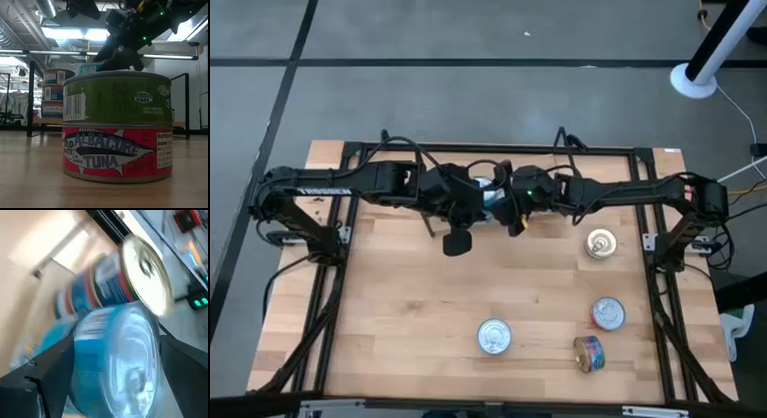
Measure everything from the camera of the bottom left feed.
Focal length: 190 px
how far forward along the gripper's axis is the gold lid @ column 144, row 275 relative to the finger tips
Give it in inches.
3.7 in or so.
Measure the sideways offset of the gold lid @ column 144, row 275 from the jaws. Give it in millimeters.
From here, 39 mm to the right.
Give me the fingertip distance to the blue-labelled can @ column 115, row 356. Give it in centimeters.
The gap is 0.7 cm.
